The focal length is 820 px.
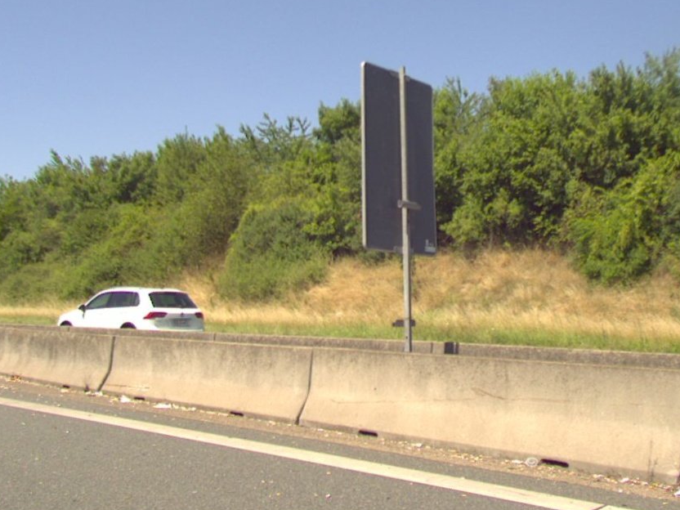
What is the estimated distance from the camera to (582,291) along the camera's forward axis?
3218 centimetres

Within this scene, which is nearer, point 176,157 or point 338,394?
point 338,394

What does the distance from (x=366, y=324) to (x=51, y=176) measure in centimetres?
4024

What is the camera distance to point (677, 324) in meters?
27.8

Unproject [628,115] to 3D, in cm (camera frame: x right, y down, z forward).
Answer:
(1181, -555, 3348)

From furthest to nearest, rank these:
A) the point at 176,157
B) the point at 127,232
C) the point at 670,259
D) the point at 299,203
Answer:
1. the point at 176,157
2. the point at 127,232
3. the point at 299,203
4. the point at 670,259

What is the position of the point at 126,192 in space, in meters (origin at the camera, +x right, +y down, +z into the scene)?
(-17.02, -4.85, 65.12)

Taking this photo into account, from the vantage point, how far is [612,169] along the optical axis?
34.0m

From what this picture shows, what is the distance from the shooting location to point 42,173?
75.8 metres

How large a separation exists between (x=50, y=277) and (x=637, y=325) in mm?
42961

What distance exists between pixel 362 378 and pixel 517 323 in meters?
21.1

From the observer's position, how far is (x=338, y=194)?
146ft

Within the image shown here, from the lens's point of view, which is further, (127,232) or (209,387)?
(127,232)

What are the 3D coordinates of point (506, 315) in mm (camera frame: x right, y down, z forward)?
(6228, 2229, 30464)

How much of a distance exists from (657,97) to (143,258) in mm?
31263

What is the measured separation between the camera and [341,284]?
40.1 m

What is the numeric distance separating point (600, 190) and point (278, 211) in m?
21.1

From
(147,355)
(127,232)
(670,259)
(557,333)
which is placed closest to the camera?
(147,355)

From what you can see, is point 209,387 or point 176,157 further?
point 176,157

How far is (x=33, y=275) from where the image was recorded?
59439mm

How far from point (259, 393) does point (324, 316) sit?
2845 centimetres

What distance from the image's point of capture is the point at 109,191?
211 feet

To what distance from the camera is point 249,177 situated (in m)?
52.3
